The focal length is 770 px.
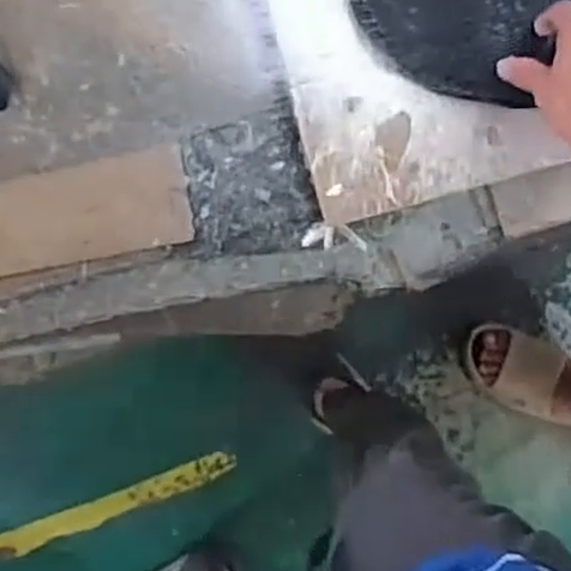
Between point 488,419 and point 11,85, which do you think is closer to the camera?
point 11,85

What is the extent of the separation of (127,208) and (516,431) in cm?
100.1

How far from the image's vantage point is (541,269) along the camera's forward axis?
1.452 m

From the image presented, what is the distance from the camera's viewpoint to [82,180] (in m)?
0.615

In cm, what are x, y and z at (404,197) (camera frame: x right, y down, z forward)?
(9.8, -7.5, 64.3)

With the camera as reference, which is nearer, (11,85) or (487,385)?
(11,85)

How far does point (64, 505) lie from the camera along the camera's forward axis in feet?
4.485

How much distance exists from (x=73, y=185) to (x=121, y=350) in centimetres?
78.9

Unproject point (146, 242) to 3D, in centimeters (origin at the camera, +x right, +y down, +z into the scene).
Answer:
(-11.3, -3.7, 62.5)

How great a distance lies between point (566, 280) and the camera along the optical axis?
1.451 meters

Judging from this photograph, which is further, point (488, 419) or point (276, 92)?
point (488, 419)

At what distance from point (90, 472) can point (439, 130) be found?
0.965 meters

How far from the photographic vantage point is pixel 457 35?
628mm

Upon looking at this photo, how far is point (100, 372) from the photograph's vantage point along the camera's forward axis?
1.364 meters

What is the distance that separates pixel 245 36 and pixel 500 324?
0.934 m

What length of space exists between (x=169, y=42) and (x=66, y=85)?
93 mm

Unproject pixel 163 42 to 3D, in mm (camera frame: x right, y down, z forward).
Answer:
(-102, -204, 619)

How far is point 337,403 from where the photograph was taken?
4.260 ft

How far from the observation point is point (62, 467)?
4.461 feet

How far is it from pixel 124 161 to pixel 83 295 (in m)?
0.117

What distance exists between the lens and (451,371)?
1429 millimetres
